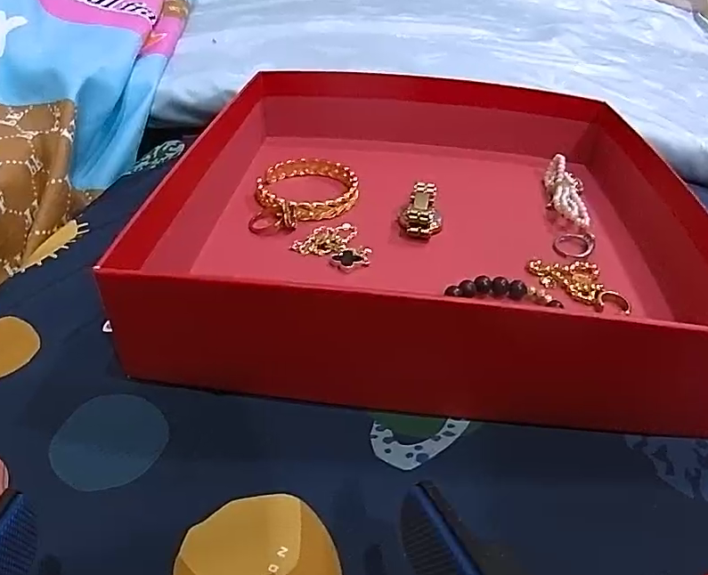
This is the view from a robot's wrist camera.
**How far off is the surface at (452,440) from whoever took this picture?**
The depth is 6.6 in.

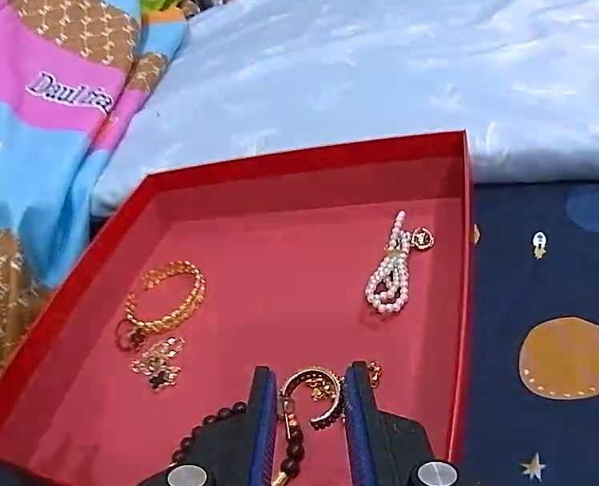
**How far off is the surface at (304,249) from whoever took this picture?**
The depth is 12.4 in.

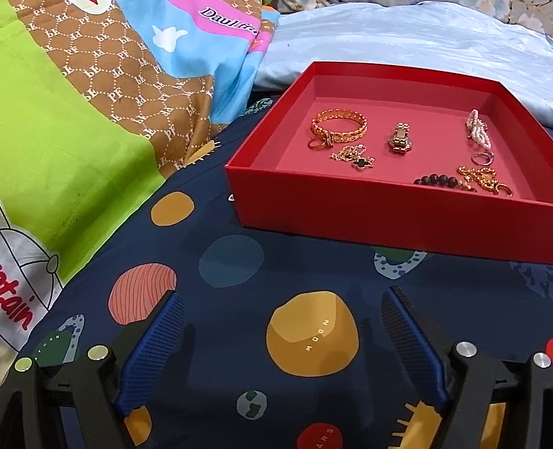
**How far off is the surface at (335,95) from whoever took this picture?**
The depth is 13.0 in.

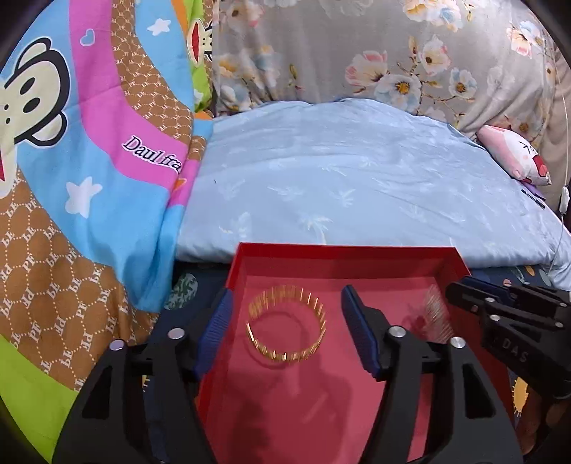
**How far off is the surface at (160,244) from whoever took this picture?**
The depth is 8.5 in.

